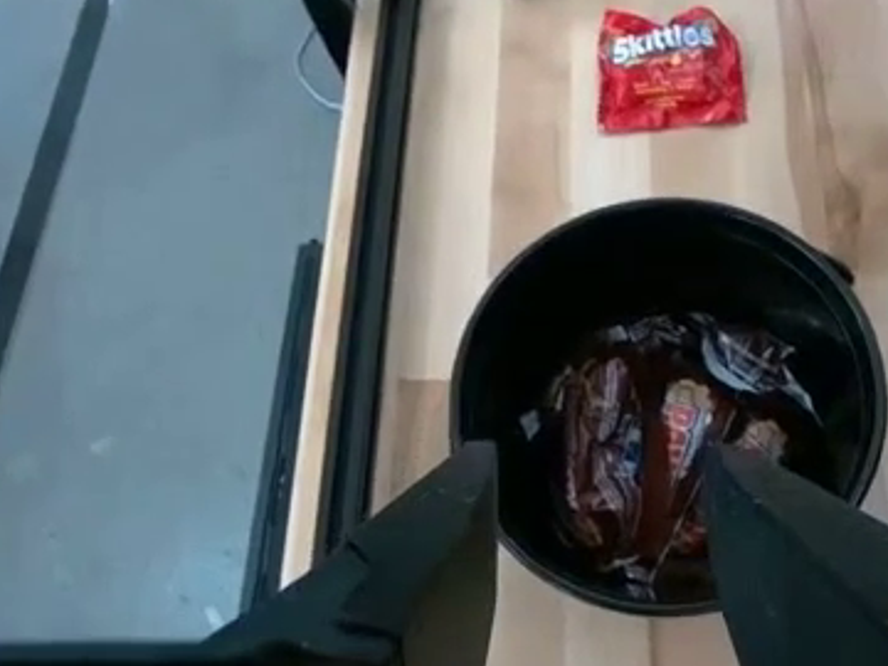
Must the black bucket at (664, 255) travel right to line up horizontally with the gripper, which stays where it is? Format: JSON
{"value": false}
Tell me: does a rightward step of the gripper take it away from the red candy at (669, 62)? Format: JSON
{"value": false}
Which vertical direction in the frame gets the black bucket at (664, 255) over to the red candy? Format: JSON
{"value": "up"}
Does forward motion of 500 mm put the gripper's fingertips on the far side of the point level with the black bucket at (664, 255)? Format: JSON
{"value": true}
